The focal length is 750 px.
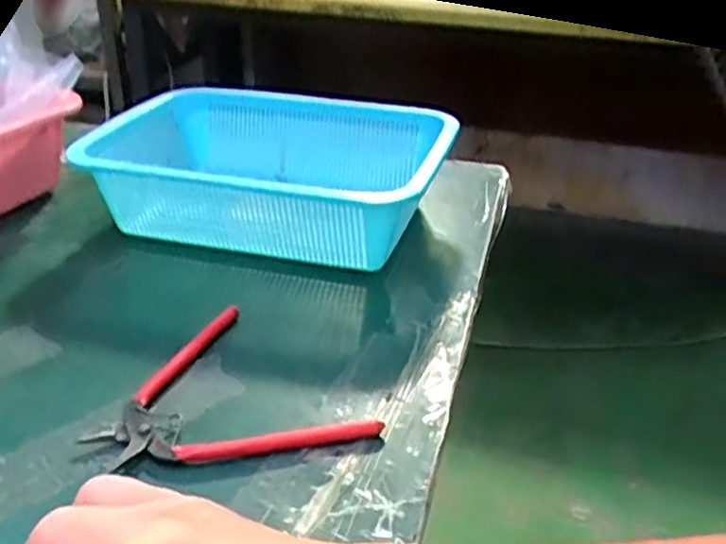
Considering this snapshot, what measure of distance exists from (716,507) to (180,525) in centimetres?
143.9

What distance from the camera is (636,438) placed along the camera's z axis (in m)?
1.447

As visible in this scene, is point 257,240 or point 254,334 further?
point 257,240

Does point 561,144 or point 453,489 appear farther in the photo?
point 561,144

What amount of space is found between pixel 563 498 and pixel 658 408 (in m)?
0.258

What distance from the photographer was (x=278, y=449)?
0.377 m

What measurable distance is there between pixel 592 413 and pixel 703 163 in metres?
1.030

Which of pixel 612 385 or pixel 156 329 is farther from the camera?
pixel 612 385

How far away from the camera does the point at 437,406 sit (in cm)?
41.4

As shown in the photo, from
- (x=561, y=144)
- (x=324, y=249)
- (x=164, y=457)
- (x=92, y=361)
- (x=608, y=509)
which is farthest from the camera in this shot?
(x=561, y=144)

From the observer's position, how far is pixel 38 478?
36.2 cm

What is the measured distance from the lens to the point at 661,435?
4.764 feet

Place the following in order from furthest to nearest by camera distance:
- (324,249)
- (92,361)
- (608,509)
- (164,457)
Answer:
(608,509) > (324,249) > (92,361) > (164,457)

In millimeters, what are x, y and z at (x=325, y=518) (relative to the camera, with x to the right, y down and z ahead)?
(-17, 113, 343)

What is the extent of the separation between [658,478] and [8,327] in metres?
1.345

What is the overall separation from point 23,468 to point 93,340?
10.6 cm

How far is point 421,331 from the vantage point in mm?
474

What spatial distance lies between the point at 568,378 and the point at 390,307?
40.14 inches

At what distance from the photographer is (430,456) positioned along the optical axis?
0.380 meters

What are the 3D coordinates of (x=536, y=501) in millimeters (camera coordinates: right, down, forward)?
(322, 426, 1393)

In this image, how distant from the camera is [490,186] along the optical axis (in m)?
0.650

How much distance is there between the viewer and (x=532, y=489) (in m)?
1.399

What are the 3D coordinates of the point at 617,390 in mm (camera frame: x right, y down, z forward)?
(482, 225, 1420)
